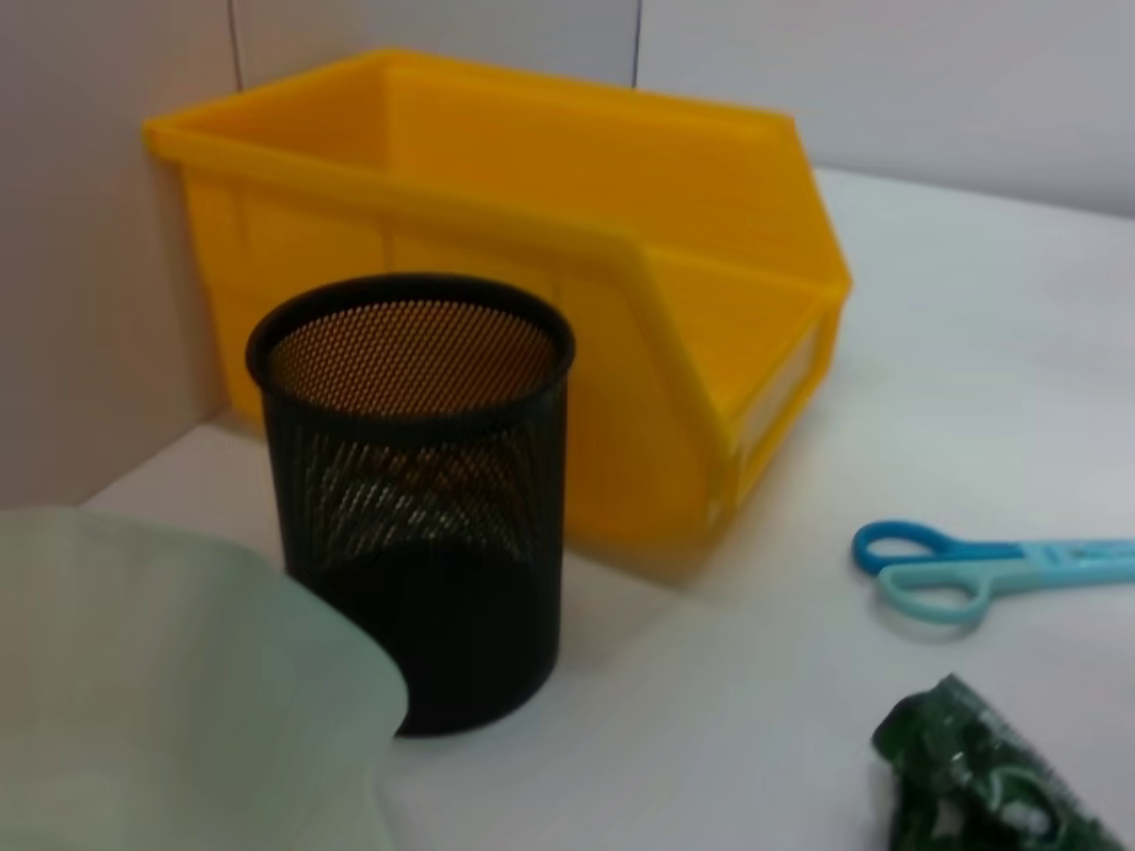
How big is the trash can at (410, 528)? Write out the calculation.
Real size ≈ 12.8 cm
Endpoints: (410, 275), (410, 734)
Size in the image = 734 − 275 = 459 px
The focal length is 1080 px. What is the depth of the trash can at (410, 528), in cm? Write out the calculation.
Distance = focal length × real size ÷ size in the image = 1080 × 12.8 ÷ 459 = 30.1 cm
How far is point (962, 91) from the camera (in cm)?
68.6
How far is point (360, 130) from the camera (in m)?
0.457
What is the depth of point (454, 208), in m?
0.323
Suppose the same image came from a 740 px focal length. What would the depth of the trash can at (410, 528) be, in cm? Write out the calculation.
Distance = focal length × real size ÷ size in the image = 740 × 12.8 ÷ 459 = 20.6 cm
